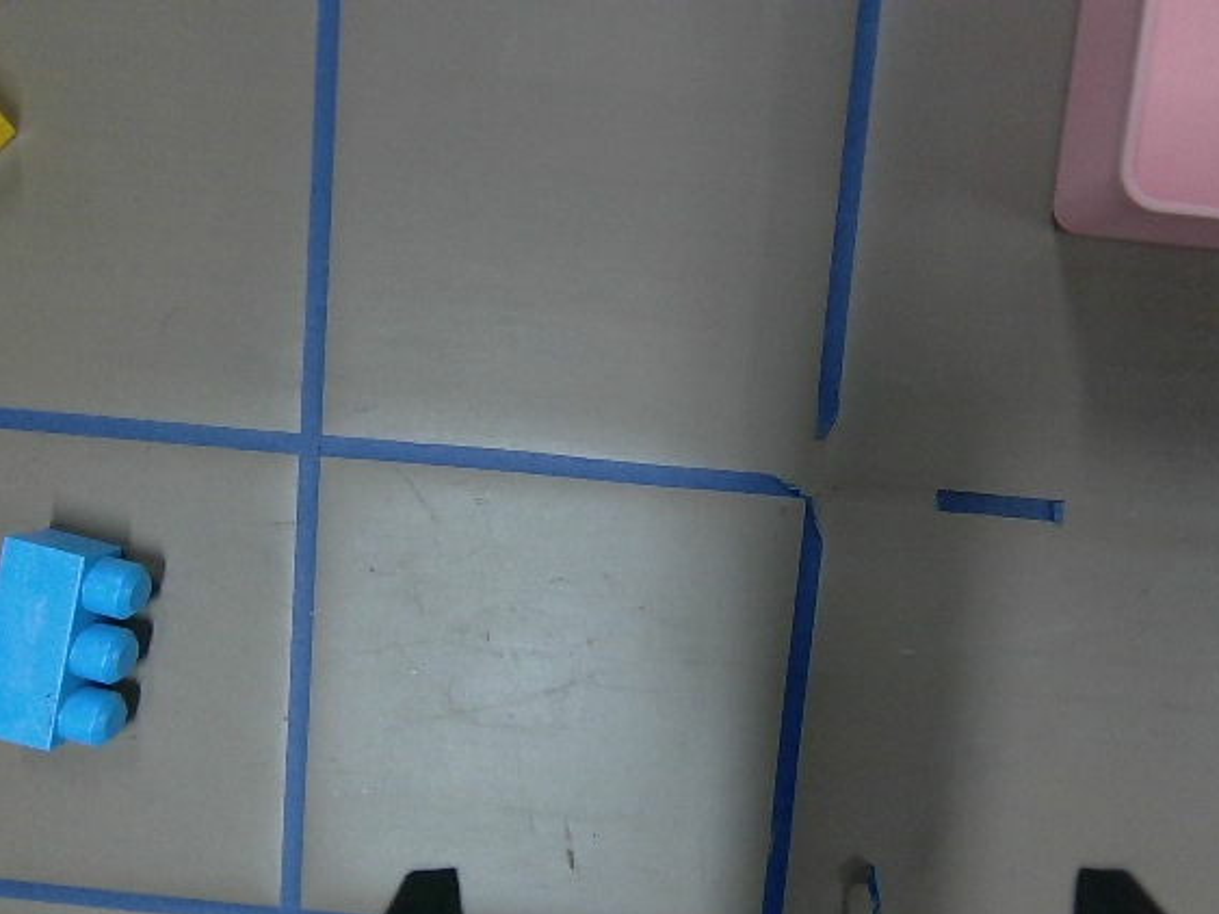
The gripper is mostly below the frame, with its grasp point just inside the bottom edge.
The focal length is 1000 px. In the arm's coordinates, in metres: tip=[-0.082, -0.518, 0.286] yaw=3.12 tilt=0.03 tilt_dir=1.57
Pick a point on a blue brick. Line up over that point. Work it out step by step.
Blue brick: at (63, 642)
Where the gripper would land: (728, 556)
Gap right in the image ≈ -0.286 m
Gap up in the image ≈ -0.026 m
Image right, in the arm's axes = (cos(yaw), sin(yaw)) = (cos(3.12), sin(3.12)) = (-1.000, 0.022)
Image up, in the arm's axes = (-sin(yaw), cos(yaw)) = (-0.022, -1.000)
Move = gap right × image right + gap up × image up = -0.286 × (-1.000, 0.022) + (-0.026) × (-0.022, -1.000) = (0.287, 0.020) m
New position = tip + move = (-0.082, -0.518) + (0.287, 0.020) = (0.205, -0.498) m
Distance to move = √(0.287² + 0.020²) = 0.288 m
Already lined up (within 0.02 m)? 0.288 ≥ 0.02, so no
